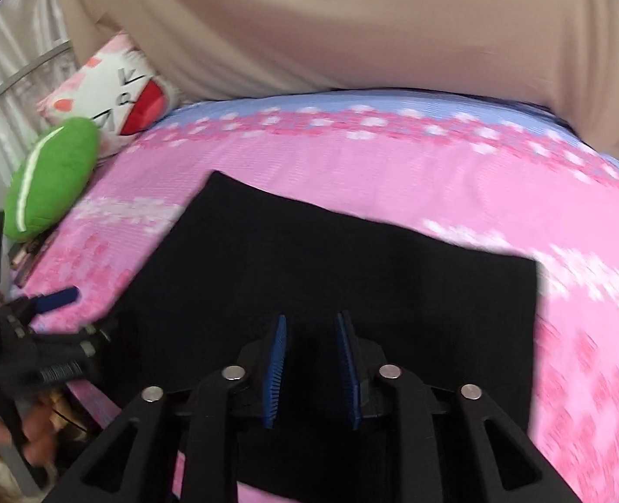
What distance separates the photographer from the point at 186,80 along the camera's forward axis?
574 millimetres

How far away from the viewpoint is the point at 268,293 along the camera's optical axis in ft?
0.561

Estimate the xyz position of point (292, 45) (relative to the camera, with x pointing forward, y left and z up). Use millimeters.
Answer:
(399, 32, 390)

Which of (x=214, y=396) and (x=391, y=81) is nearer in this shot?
(x=214, y=396)

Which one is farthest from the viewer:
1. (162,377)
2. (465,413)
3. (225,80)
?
(225,80)

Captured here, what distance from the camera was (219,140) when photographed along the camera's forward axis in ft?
1.493

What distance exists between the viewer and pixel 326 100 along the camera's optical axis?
484 mm

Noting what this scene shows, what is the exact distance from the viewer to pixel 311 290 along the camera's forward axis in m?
0.167

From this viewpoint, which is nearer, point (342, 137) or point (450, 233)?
point (450, 233)

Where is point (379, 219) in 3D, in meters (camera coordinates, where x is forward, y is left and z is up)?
(0.252, -0.068, 0.031)

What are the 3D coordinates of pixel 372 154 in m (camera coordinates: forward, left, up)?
(0.334, -0.084, 0.129)

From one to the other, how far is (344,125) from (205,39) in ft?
1.317

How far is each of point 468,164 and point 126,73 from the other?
849 millimetres

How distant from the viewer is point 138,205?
36.3 cm

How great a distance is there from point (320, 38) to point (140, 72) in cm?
54.5

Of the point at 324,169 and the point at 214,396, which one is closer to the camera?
the point at 214,396

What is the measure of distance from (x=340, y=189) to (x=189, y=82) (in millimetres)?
607

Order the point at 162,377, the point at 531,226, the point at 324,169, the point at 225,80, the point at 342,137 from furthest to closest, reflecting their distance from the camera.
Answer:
the point at 225,80
the point at 342,137
the point at 324,169
the point at 531,226
the point at 162,377

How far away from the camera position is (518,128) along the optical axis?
32.7 centimetres

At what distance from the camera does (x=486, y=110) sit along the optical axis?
1.213ft

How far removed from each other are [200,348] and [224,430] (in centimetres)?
11.4

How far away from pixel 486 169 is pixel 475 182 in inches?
1.54

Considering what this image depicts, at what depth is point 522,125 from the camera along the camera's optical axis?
1.088 ft
